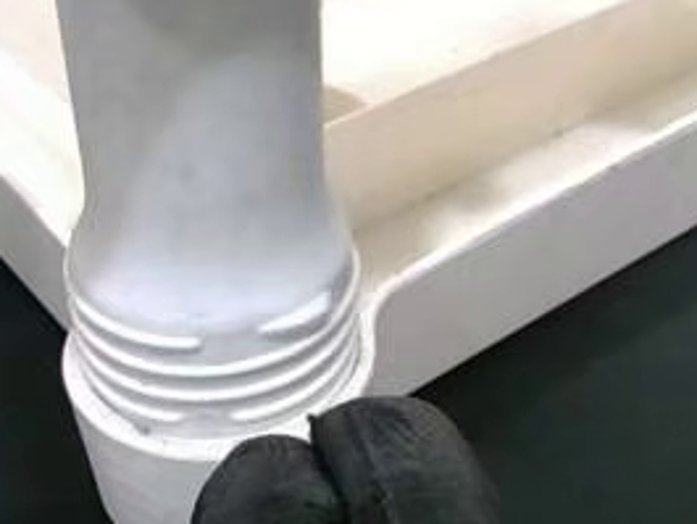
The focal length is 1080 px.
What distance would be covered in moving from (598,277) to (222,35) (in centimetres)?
12.4

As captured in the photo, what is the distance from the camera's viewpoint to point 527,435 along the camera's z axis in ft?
0.629

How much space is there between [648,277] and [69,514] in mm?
125

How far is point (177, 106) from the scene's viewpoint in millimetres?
120

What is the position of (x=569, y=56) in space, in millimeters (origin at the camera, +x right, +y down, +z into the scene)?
(49, -46, 253)

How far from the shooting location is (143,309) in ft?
0.446

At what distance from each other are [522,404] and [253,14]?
0.345 feet

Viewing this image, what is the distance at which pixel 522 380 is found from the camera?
0.202m

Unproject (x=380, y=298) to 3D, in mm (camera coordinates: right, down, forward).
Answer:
(5, 6, 176)

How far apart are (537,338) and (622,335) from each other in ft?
0.054

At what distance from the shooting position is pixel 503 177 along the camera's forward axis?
0.252 m

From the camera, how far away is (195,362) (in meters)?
0.137

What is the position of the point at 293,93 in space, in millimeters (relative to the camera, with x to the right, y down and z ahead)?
(-6, -19, 126)

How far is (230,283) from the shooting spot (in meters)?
0.134

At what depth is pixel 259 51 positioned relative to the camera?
0.390ft

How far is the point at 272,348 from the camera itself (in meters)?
0.139
